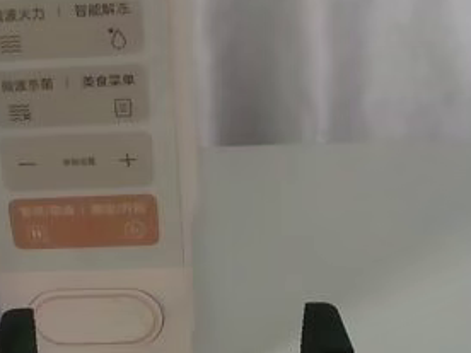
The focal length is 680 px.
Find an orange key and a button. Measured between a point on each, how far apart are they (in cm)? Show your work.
Orange key: at (82, 224), depth ≈ 26.8 cm
Button: at (98, 319), depth ≈ 28.5 cm
Offset in the image plane ≈ 4.4 cm
Depth offset = 28.5 - 26.8 = 1.7 cm
Straight-line distance = sqrt(offset in the image plane^2 + depth offset^2) = sqrt(4.4^2 + 1.7^2) = 4.7 cm
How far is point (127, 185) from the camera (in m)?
0.261
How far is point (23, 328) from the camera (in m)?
0.165
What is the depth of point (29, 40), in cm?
24.2
